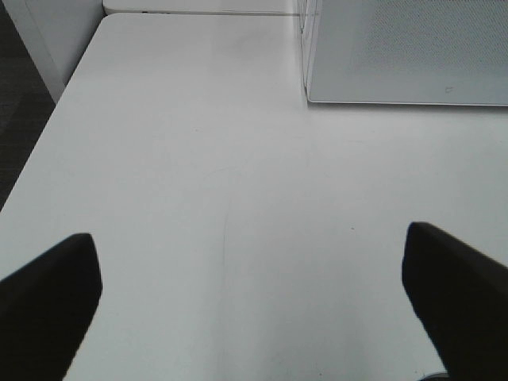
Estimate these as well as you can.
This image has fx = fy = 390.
The hand-frame displacement from the fingertips to the white microwave at (421, 51) is 21 cm right, 4 cm up and 39 cm forward.
